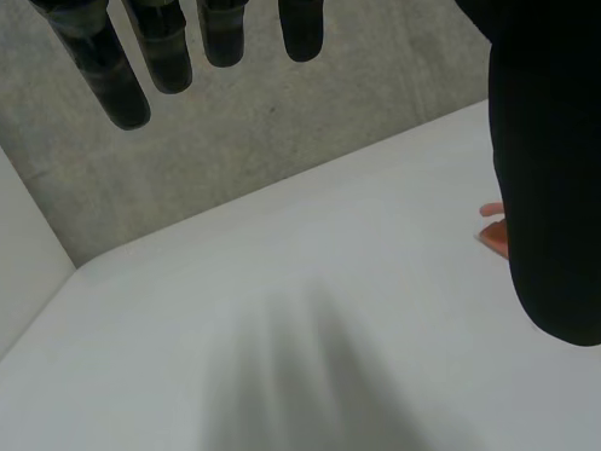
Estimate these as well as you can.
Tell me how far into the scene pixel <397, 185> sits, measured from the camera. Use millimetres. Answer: The depth is 493 millimetres.
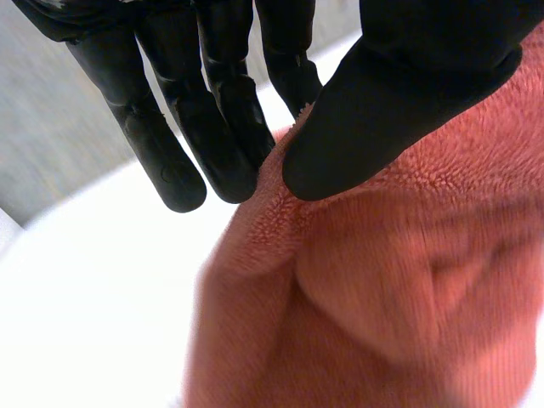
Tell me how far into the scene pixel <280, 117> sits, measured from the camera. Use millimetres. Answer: The depth is 485 millimetres.
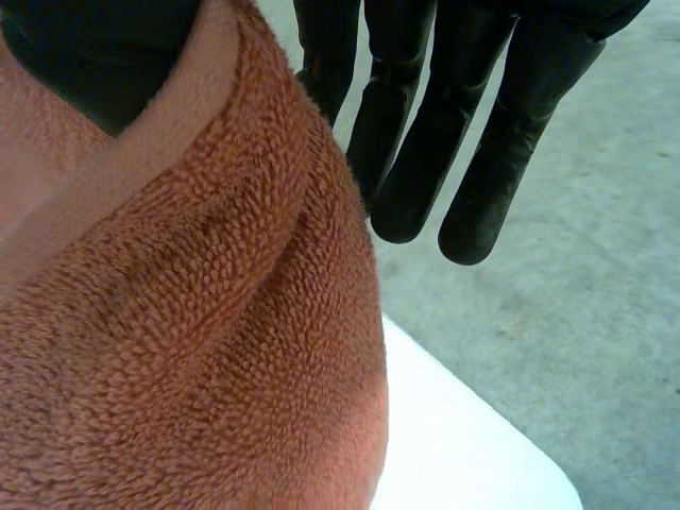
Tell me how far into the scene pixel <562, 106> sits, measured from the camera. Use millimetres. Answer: The depth is 596 millimetres.
